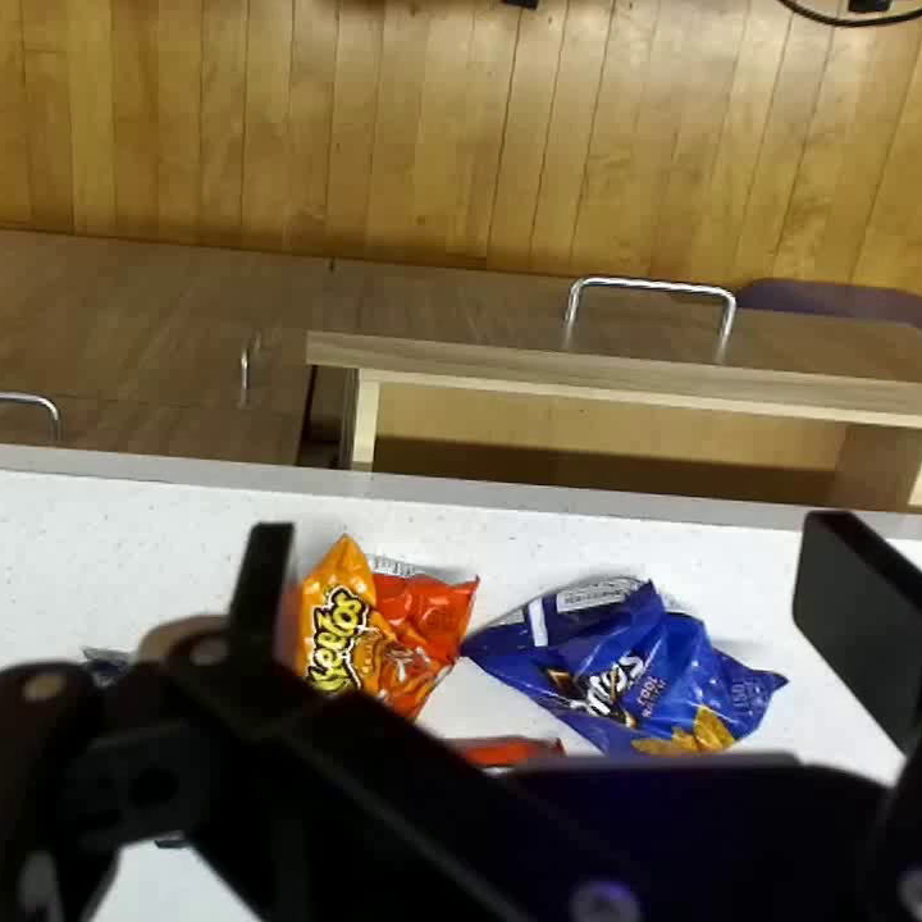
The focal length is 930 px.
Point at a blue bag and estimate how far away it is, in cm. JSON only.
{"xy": [616, 663], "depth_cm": 51.7}
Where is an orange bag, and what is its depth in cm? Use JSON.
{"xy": [383, 619], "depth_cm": 49.3}
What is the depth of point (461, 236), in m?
1.31
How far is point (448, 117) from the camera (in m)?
1.25
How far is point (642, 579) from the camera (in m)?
0.54
